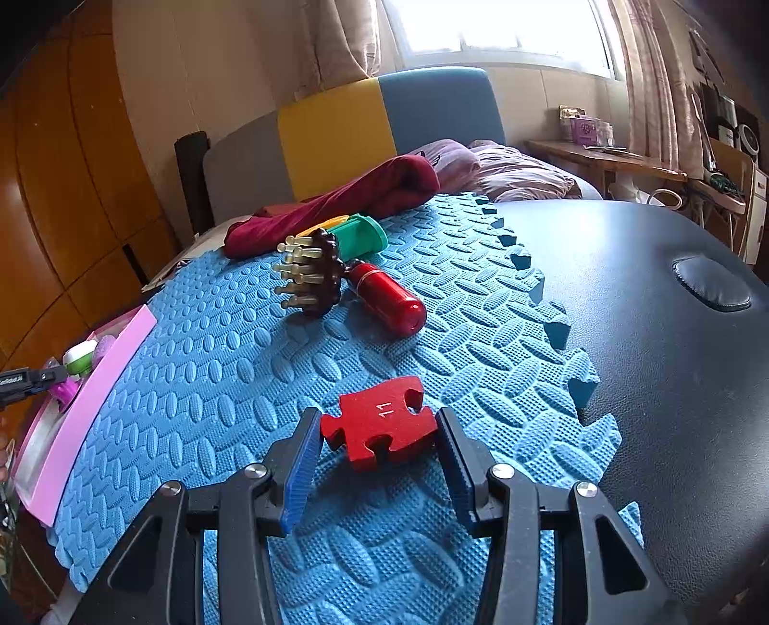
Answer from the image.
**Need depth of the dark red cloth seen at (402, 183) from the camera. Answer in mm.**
Approximately 328 millimeters

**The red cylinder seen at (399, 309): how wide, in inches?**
Approximately 0.9 inches

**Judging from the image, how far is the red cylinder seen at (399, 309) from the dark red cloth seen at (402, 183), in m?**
Approximately 0.236 meters

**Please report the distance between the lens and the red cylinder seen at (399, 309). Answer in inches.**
Approximately 6.6 inches

